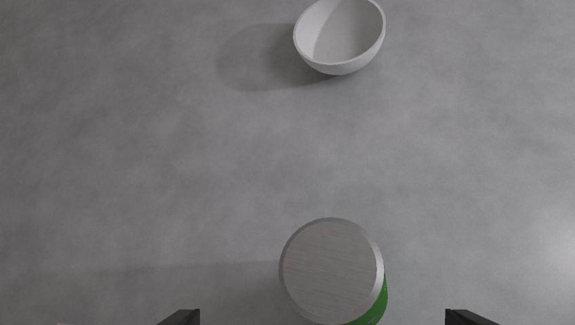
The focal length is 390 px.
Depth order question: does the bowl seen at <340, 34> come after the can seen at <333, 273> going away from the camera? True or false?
True.

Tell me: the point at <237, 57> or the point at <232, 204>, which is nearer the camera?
The point at <232, 204>.

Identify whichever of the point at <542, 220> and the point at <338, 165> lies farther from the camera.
The point at <338, 165>.

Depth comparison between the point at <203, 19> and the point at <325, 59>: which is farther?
The point at <203, 19>.

